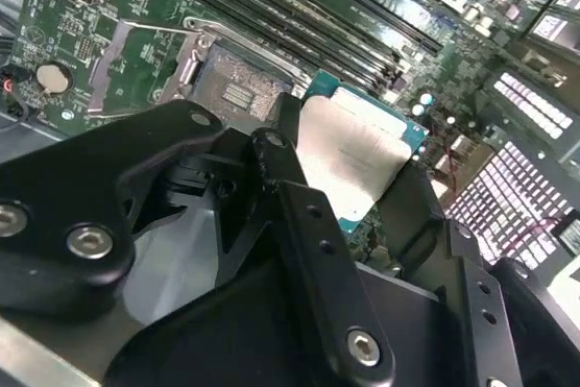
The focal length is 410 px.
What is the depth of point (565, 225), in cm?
18.5
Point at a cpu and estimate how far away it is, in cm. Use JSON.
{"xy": [353, 163], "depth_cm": 14.8}
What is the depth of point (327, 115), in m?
0.14
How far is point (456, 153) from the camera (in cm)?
29.9
